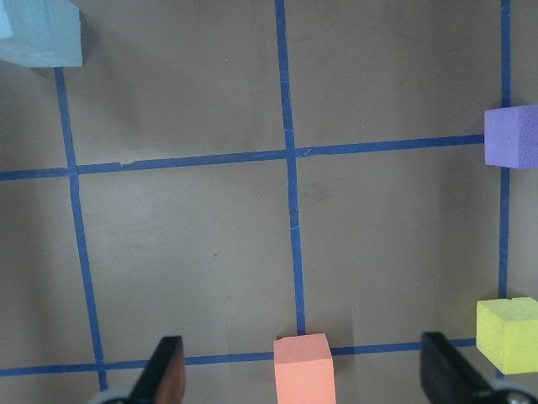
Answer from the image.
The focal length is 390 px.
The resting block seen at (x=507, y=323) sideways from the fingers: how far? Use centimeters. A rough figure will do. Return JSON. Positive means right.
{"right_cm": 23}
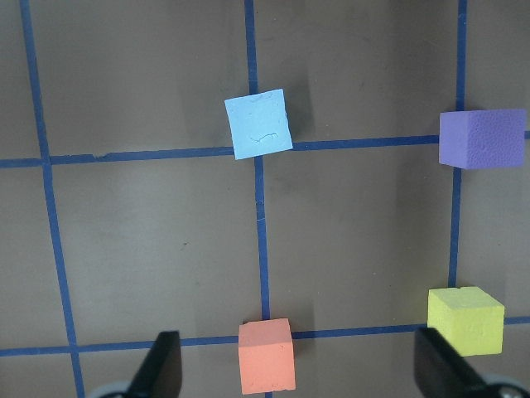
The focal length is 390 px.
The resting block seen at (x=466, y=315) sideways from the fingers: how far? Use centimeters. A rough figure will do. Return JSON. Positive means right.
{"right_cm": 21}
